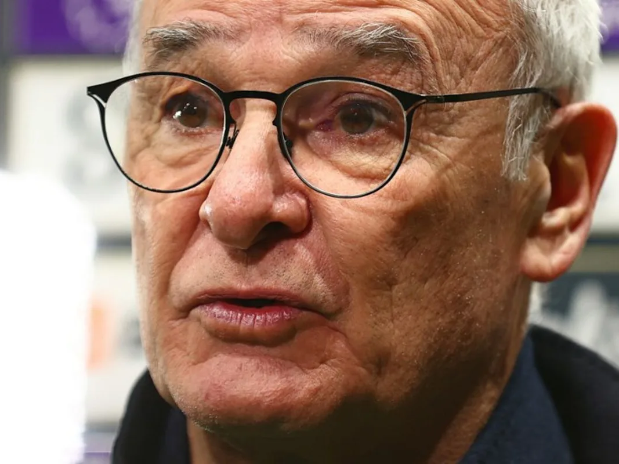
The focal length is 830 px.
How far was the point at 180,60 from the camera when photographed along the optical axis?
3.55 feet

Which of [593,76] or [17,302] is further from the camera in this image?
[17,302]

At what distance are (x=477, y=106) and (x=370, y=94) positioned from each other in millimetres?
150

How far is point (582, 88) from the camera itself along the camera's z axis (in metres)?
1.27

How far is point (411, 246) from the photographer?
3.36 feet

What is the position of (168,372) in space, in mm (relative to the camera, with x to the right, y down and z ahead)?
(-181, 180, 1067)

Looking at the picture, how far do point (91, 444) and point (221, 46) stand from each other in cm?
176

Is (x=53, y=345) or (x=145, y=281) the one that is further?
(x=53, y=345)

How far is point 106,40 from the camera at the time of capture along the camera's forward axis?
8.52 feet

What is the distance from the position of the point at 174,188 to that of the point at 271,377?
0.93 ft

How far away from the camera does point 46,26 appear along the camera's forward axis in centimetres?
260

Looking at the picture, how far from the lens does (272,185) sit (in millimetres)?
979

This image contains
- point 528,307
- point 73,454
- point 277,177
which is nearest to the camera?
point 277,177

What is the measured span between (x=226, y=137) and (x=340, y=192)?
0.16m

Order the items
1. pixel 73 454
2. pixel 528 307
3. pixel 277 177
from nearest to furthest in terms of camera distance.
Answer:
pixel 277 177, pixel 528 307, pixel 73 454

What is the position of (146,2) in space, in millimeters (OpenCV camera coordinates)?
(-234, -330, 1195)

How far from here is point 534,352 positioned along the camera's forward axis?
4.74 feet

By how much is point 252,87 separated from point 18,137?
1.85m

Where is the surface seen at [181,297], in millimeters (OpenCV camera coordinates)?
(-159, 81, 1040)

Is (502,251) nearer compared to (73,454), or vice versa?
(502,251)

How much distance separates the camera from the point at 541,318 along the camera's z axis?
238cm

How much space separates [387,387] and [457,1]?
1.62 ft

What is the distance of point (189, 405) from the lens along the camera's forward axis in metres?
1.02
